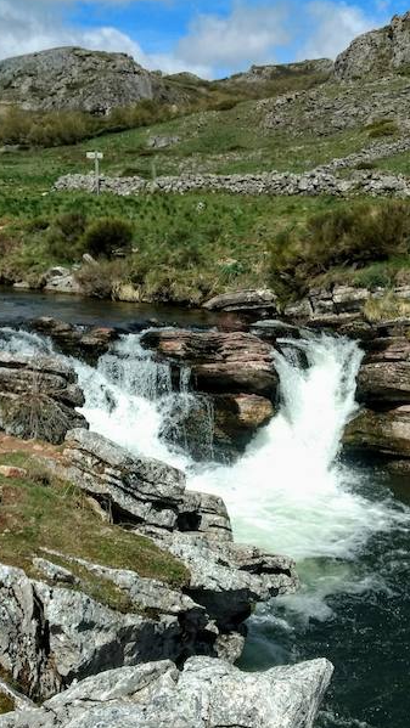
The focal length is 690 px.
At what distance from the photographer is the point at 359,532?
1799cm

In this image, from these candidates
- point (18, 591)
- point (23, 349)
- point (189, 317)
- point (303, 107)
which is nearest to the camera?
point (18, 591)

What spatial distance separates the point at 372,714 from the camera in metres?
11.5

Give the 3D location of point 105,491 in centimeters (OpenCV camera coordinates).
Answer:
(-184, 236, 1264)

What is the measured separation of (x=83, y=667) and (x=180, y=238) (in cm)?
3094

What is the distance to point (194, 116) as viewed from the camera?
81.1m

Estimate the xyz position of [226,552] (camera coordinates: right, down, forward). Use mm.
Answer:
(393, 3400, 12249)

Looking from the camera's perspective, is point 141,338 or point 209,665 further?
point 141,338

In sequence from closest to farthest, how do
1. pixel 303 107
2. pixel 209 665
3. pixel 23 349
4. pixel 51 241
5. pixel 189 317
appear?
pixel 209 665 < pixel 23 349 < pixel 189 317 < pixel 51 241 < pixel 303 107

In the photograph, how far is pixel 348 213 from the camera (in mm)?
33275

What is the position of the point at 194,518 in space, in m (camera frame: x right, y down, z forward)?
(-0.22, 3.06, 13.51)

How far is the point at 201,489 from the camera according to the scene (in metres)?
20.0

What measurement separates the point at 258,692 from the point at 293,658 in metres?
7.71

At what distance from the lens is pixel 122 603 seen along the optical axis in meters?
9.59

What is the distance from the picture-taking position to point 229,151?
65.1 metres

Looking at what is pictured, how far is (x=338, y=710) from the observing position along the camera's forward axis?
37.9 feet

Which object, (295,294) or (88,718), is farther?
(295,294)

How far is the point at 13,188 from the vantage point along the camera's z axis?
53211 millimetres

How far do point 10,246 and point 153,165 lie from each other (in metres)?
23.2

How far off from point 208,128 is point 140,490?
6823 cm

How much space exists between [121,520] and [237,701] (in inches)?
280

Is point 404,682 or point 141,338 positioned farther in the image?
point 141,338

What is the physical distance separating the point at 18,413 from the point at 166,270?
1929cm
